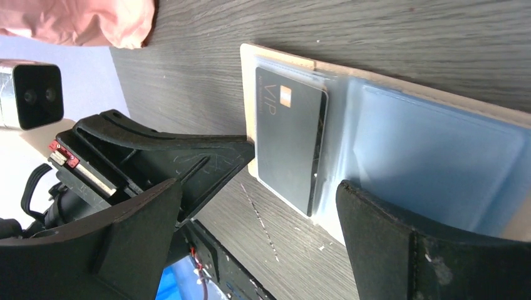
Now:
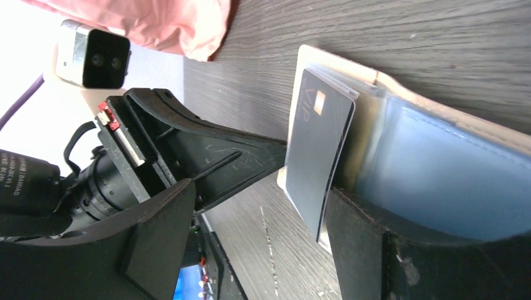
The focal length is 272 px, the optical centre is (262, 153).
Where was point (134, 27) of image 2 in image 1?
[41, 24]
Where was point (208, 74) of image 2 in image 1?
[145, 61]
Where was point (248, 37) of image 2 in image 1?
[183, 13]
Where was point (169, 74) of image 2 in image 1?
[99, 70]
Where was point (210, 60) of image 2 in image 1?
[144, 46]
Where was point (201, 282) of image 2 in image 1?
[196, 270]
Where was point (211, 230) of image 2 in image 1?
[193, 219]
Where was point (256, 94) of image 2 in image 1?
[208, 73]
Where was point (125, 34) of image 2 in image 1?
[32, 33]
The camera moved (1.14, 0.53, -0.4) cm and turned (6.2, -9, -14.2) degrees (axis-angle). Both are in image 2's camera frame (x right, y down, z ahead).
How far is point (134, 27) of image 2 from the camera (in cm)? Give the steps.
In image 1: (41, 24)
Lens distortion: small
With the camera's turn undone = (41, 24) rotated by (-6.2, 9, 14.2) degrees = (141, 30)
Shift in x = 141 - 134 = 7 px, too small to triangulate
Estimated depth ≈ 37.6 cm
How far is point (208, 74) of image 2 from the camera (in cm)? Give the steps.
In image 1: (145, 61)
Lens distortion: small
With the camera's turn undone = (145, 61) rotated by (-6.2, 9, 14.2) degrees = (216, 77)
Shift in x = 216 - 208 = 8 px, too small to triangulate
Estimated depth ≈ 39.7 cm
